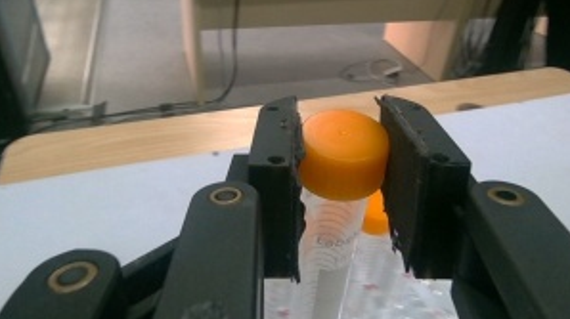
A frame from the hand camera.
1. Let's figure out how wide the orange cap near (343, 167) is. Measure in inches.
Probably around 0.7 in.
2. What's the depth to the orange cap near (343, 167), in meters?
0.095 m or so.
